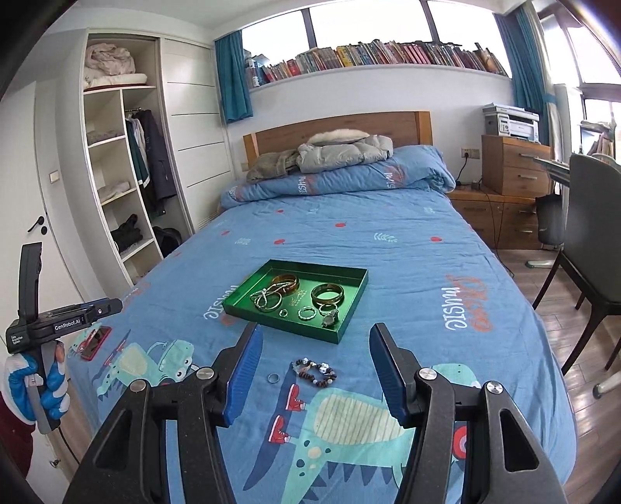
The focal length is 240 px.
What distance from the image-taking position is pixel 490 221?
1.355 metres

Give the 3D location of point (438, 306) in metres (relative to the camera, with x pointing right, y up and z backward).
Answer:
(0.263, -0.091, -0.464)

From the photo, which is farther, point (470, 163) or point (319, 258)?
point (470, 163)

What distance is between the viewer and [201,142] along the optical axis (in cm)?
163.9

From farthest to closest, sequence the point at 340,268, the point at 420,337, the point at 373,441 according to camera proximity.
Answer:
1. the point at 340,268
2. the point at 420,337
3. the point at 373,441

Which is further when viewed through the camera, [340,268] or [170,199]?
[170,199]

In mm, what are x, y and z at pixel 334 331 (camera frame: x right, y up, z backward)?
(33, -120, -418)

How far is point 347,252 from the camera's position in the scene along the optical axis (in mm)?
749

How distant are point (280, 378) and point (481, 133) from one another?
83.99 inches

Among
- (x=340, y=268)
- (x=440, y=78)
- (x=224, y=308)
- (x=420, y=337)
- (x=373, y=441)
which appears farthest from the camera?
(x=440, y=78)

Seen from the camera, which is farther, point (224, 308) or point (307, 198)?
point (307, 198)

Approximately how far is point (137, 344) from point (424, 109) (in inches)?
85.44

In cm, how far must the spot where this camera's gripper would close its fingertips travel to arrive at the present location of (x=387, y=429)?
26.4

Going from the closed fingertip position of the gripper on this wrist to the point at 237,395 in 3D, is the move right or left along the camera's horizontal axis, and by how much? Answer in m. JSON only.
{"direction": "left", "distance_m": 0.031}

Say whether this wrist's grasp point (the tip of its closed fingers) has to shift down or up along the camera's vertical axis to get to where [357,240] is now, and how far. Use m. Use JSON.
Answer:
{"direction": "up", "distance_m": 0.118}

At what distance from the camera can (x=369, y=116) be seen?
154.4 cm

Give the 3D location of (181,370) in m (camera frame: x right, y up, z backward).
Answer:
(-0.288, -0.226, -0.417)

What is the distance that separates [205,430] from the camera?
0.167 ft

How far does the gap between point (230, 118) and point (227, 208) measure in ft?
2.908

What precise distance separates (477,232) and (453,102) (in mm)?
1052

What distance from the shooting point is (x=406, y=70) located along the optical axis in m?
1.304

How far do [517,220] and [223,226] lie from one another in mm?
2002

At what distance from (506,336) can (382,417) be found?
0.295 meters

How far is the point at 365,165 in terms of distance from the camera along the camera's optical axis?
1.363 m

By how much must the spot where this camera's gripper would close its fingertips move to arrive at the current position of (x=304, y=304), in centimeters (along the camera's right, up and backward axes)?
(-2.9, -5.7, -42.1)

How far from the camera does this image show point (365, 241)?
2.625ft

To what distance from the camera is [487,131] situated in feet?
4.323
